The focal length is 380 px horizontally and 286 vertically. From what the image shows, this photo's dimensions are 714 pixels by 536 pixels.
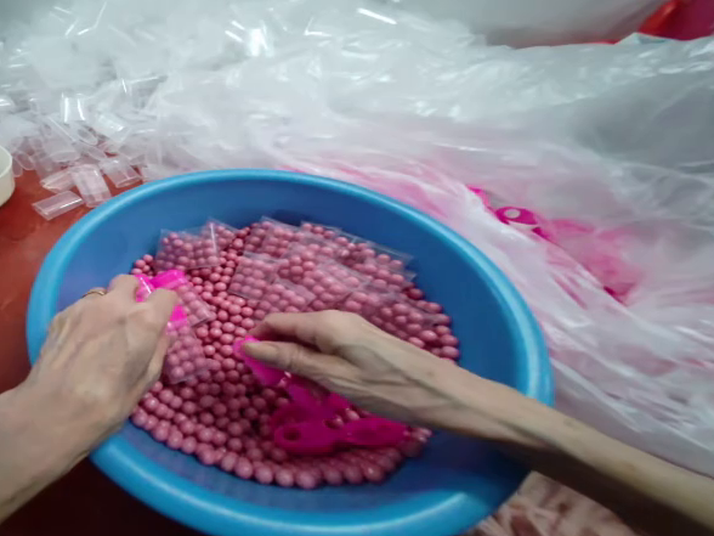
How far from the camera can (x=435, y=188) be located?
0.362 meters

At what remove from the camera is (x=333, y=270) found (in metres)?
0.344

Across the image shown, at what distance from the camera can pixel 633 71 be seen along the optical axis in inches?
14.12

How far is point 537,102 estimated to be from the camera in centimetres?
37.1

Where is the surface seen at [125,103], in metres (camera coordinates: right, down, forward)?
(-0.282, -0.289, 0.413)

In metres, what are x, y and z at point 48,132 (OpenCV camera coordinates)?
(-0.390, -0.241, 0.385)

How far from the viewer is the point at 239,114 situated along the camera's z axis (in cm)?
33.6

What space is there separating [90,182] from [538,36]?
71.5 centimetres

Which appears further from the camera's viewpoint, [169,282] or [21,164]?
[21,164]

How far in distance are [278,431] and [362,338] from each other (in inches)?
4.80

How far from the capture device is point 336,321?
0.228 m

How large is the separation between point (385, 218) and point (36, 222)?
377 mm

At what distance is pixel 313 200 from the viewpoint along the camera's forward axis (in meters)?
0.361

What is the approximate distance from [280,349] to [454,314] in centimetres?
16.3

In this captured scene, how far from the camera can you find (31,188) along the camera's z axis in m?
0.363

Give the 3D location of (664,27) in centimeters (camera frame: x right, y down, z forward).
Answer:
(37.5, -42.7, 67.6)

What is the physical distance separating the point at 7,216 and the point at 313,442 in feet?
1.408

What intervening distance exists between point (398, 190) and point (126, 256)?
0.823 feet

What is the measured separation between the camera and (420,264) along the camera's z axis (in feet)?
1.220
